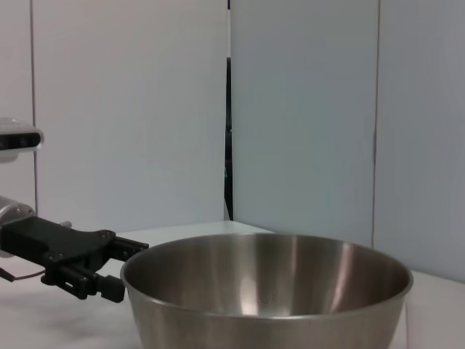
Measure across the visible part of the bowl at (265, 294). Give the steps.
True size ≈ 19.3 cm
Opposite edges: (127, 290), (409, 290)
Apparent size = 409 - 127 = 282 px
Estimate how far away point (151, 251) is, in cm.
40.4
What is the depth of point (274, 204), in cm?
93.5
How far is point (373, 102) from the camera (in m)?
0.704
